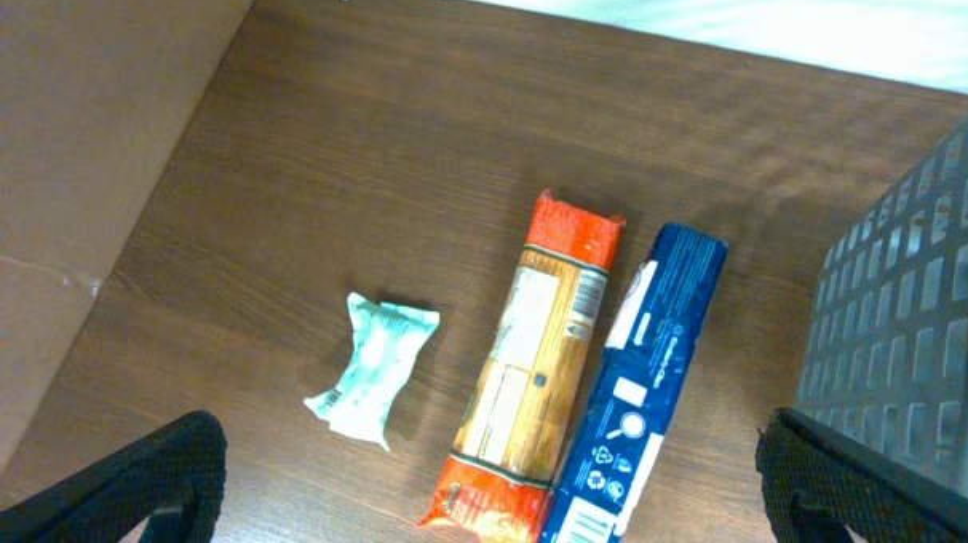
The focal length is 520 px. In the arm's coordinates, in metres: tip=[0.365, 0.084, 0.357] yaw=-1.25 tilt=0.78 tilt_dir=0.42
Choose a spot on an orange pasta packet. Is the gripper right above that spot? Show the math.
Orange pasta packet: pixel (502, 460)
Going straight down, the gripper lands at: (552, 429)
Error right in the picture ≈ -0.040 m
Error up in the picture ≈ -0.024 m
Picture right, in the arm's axes = (cos(yaw), sin(yaw)) = (cos(-1.25), sin(-1.25)) = (0.315, -0.949)
Picture up, in the arm's axes = (-sin(yaw), cos(yaw)) = (0.949, 0.315)
Move = error right × picture right + error up × picture up = -0.040 × (0.315, -0.949) + (-0.024) × (0.949, 0.315) = (-0.035, 0.030) m
Goal = tip + move = (0.365, 0.084) + (-0.035, 0.030) = (0.330, 0.114) m
Distance to move = √((-0.035)² + 0.030²) = 0.046 m
Lined up (within 0.02 m)? 0.046 ≥ 0.02, so no
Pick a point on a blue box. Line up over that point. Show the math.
Blue box: pixel (658, 321)
Going straight down, the gripper lands at: (552, 429)
Error right in the picture ≈ 0.082 m
Error up in the picture ≈ 0.078 m
Picture right, in the arm's axes = (cos(yaw), sin(yaw)) = (cos(-1.25), sin(-1.25)) = (0.315, -0.949)
Picture up, in the arm's axes = (-sin(yaw), cos(yaw)) = (0.949, 0.315)
Move = error right × picture right + error up × picture up = 0.082 × (0.315, -0.949) + 0.078 × (0.949, 0.315) = (0.100, -0.053) m
Goal = tip + move = (0.365, 0.084) + (0.100, -0.053) = (0.465, 0.031) m
Distance to move = √(0.100² + (-0.053)²) = 0.113 m
Lined up to begin with (within 0.02 m)? 0.113 ≥ 0.02, so no
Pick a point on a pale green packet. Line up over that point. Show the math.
Pale green packet: pixel (392, 328)
Going straight down, the gripper lands at: (552, 429)
Error right in the picture ≈ -0.137 m
Error up in the picture ≈ 0.082 m
Picture right, in the arm's axes = (cos(yaw), sin(yaw)) = (cos(-1.25), sin(-1.25)) = (0.315, -0.949)
Picture up, in the arm's axes = (-sin(yaw), cos(yaw)) = (0.949, 0.315)
Move = error right × picture right + error up × picture up = -0.137 × (0.315, -0.949) + 0.082 × (0.949, 0.315) = (0.035, 0.156) m
Goal = tip + move = (0.365, 0.084) + (0.035, 0.156) = (0.400, 0.240) m
Distance to move = √(0.035² + 0.156²) = 0.160 m
Lined up to begin with (within 0.02 m)? 0.160 ≥ 0.02, so no
